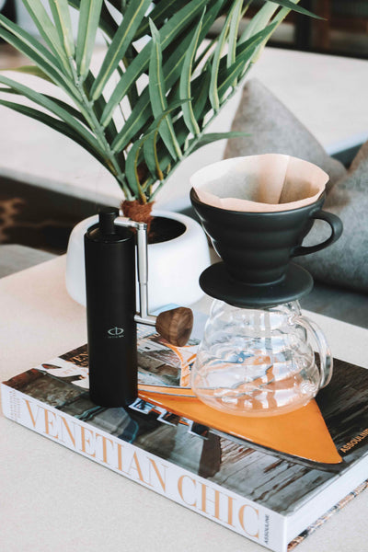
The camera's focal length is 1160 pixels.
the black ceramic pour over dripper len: 0.13 m.
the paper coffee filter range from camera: 1.15 m.
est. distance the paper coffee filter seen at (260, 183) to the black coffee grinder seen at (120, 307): 0.19 m.
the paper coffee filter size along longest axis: 0.13 m.
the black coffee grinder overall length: 0.19 m.
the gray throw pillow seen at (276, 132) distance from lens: 1.90 m.
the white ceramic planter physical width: 0.17 m.
